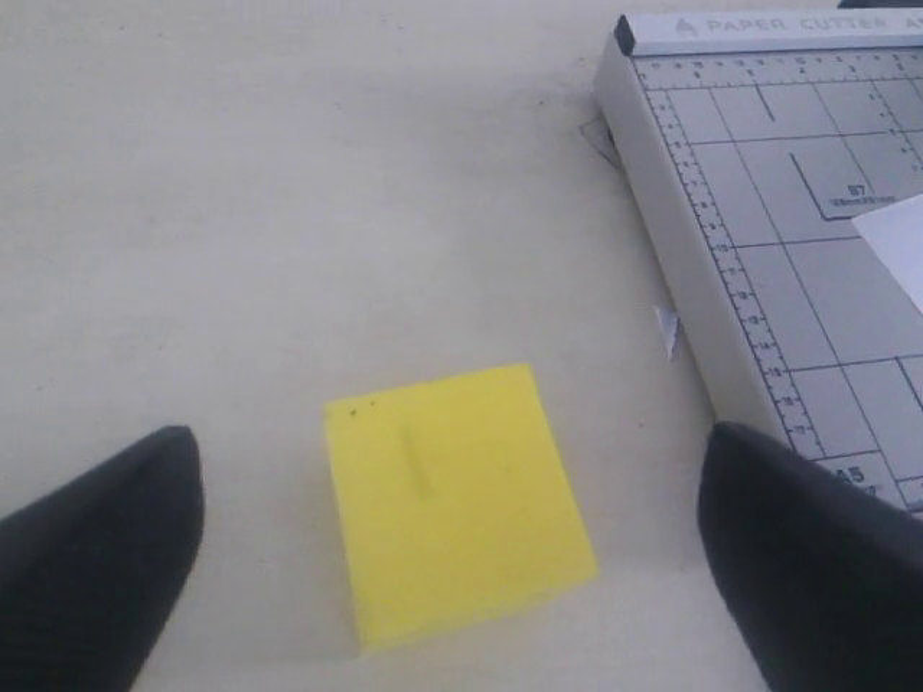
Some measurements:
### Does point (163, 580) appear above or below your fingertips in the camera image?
In the camera image, point (163, 580) is below the fingertips.

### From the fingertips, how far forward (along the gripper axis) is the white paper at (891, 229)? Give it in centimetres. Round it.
Around 17 cm forward.

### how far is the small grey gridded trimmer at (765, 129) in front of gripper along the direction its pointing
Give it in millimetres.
208 mm more.

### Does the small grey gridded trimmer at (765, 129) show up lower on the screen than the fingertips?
No.

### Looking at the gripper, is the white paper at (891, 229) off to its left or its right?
Right.

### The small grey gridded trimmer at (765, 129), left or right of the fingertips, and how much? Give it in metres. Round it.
Best guess: 0.13 m to the right.

